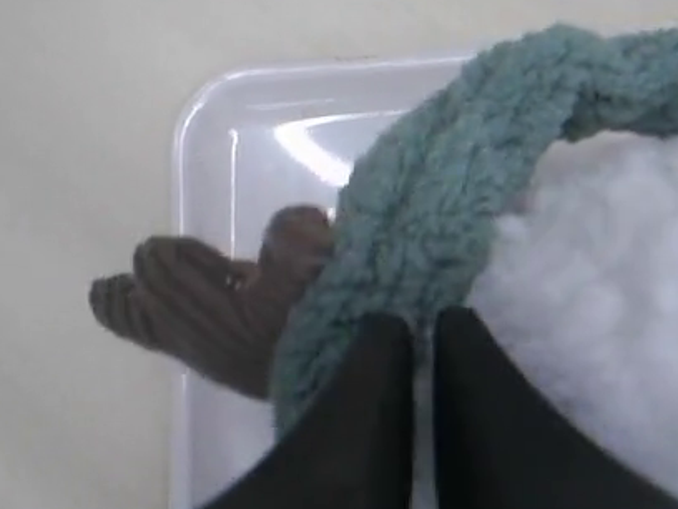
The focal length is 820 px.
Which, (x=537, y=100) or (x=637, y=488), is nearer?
(x=637, y=488)

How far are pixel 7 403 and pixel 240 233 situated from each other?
98 mm

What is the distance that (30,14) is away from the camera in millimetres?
318

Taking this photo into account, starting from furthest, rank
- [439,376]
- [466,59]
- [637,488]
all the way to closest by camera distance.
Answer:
[466,59]
[439,376]
[637,488]

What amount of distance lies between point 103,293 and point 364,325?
0.073m

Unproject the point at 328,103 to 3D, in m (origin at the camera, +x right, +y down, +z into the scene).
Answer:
(-0.004, -0.055, 0.298)

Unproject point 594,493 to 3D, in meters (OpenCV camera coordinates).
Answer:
(0.021, 0.020, 0.070)

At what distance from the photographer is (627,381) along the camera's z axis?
123 mm

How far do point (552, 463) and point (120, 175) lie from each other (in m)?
0.255

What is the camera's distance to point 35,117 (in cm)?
31.2

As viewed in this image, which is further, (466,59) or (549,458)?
(466,59)

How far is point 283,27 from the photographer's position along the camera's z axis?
0.305 m

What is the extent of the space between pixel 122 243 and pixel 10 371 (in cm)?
5.7

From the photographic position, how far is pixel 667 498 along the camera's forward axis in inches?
2.72

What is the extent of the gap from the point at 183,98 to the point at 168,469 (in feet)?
0.430

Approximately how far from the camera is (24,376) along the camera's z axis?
0.300 meters

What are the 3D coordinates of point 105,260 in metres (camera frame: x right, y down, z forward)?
(-0.083, 0.002, 0.302)

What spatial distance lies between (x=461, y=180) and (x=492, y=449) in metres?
0.057

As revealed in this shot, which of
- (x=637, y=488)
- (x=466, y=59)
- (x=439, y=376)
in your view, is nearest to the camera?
(x=637, y=488)

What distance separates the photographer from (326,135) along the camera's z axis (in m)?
0.297

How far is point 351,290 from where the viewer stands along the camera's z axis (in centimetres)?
12.9

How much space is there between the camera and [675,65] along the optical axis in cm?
13.3

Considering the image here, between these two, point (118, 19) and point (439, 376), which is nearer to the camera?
point (439, 376)
